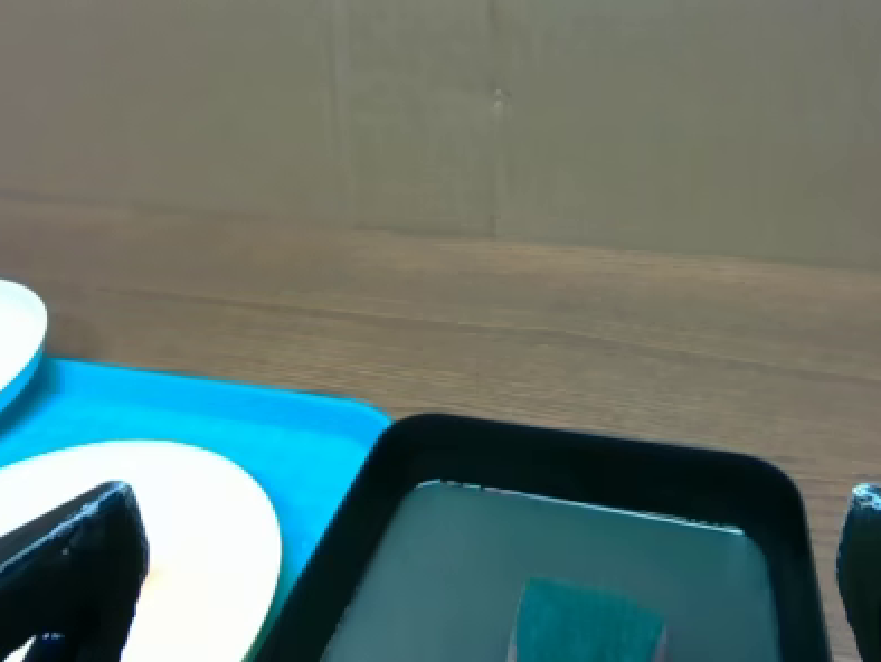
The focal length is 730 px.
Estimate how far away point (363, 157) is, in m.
0.66
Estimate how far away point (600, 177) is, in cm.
61.3
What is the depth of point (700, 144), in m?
0.58
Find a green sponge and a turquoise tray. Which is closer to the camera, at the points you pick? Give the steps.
Green sponge: pixel (580, 625), depth ≈ 26.0 cm
Turquoise tray: pixel (298, 437), depth ≈ 40.2 cm
Compare the depths: 26.0 < 40.2
Closer to the camera: green sponge
